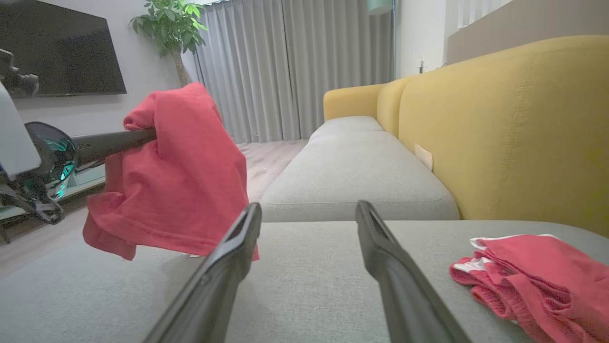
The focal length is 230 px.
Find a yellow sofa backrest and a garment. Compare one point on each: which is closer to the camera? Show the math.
Yellow sofa backrest: at (514, 129), depth ~ 44.9 cm
Garment: at (181, 181), depth ~ 22.4 cm
Comparison: 22.4 < 44.9
Answer: garment
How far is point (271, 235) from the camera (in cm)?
42.4
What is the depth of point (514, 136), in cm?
45.2
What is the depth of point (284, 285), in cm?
29.3
